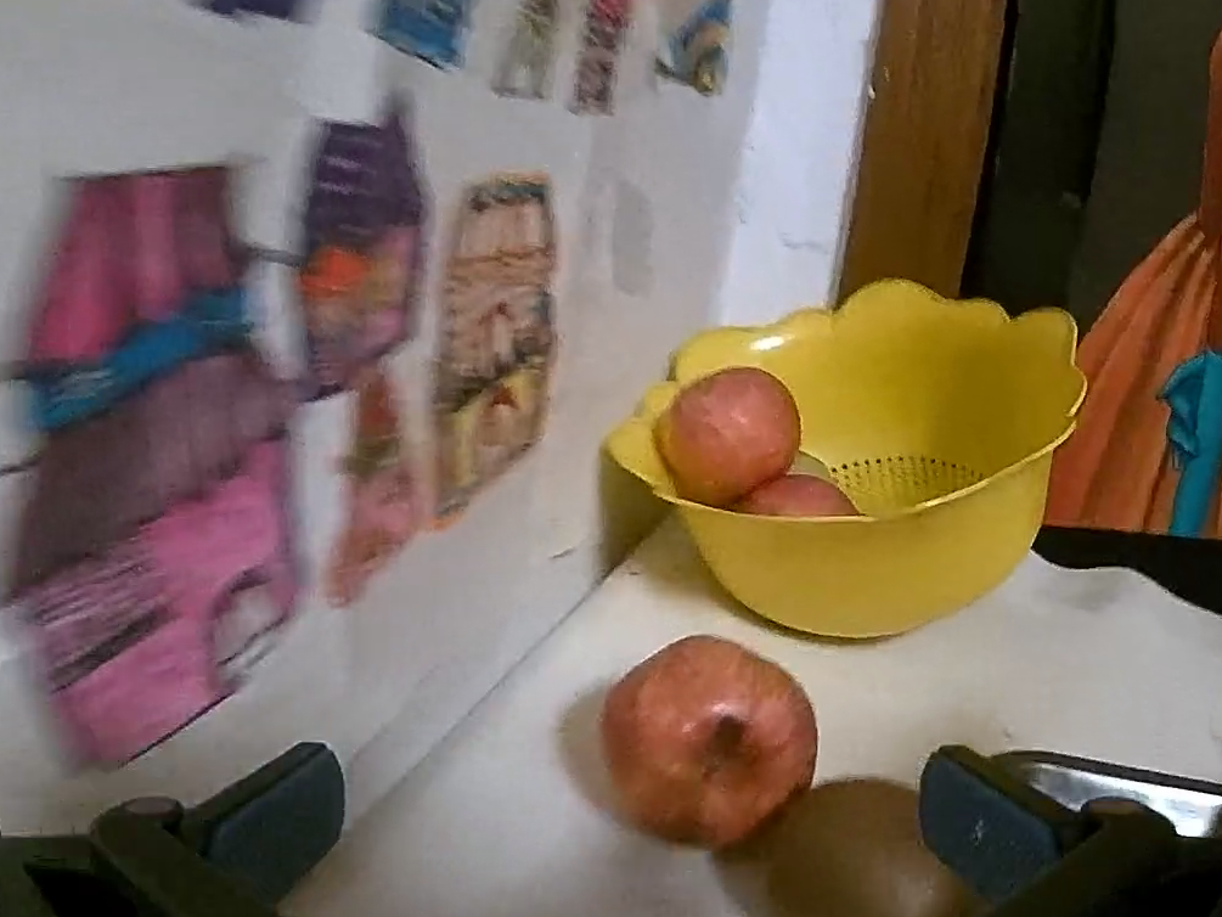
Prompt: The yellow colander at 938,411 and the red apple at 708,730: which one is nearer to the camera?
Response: the red apple

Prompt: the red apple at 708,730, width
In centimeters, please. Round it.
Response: Approximately 6 centimeters.

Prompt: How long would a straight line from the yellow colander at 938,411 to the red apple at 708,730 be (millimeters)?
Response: 285 millimeters

